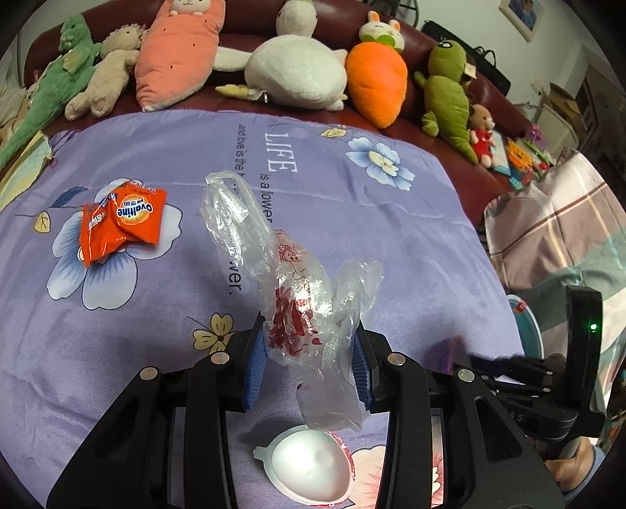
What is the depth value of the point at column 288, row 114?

493 millimeters

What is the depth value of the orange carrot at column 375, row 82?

625 millimeters

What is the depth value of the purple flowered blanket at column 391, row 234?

281 millimeters

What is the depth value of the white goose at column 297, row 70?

416 millimeters

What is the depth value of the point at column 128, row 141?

264 millimeters

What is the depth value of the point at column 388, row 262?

254 millimeters

